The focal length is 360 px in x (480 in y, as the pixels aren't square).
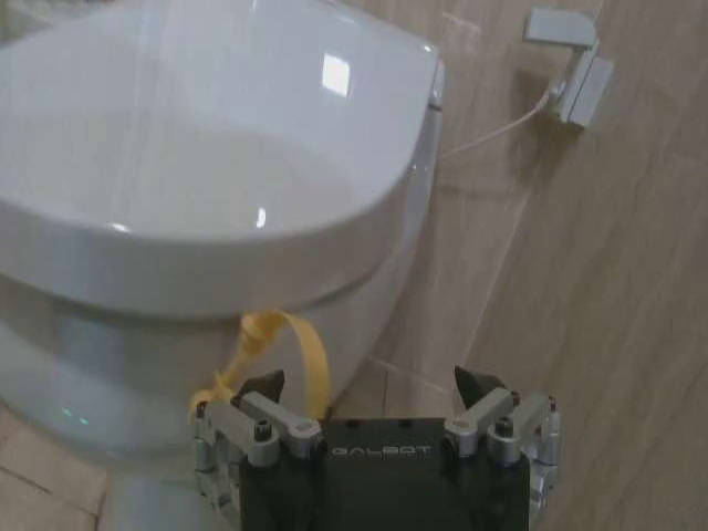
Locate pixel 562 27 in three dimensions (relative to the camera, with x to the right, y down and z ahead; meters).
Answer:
(0.362, -0.320, 0.625)

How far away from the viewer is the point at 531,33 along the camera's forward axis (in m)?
0.63

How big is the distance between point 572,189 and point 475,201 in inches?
7.42

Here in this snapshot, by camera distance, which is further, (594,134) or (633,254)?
(594,134)

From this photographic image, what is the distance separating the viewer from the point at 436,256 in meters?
0.84

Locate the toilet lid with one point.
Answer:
(334,75)

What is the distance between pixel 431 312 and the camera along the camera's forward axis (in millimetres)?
868

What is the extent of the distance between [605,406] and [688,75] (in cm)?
36.1

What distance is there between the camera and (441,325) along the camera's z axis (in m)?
0.86

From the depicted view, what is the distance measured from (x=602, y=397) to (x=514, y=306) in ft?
1.01

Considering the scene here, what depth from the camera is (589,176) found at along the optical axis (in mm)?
663

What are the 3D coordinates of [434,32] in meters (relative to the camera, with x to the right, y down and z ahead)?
(0.163, -0.374, 0.750)

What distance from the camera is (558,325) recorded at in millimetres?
655

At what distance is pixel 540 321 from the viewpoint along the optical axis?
71.4cm

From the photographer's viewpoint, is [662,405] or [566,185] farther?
[566,185]

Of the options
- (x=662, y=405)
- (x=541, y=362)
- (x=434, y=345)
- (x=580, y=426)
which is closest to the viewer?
(x=662, y=405)

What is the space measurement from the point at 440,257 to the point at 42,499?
75.9 centimetres

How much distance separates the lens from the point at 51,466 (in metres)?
0.51
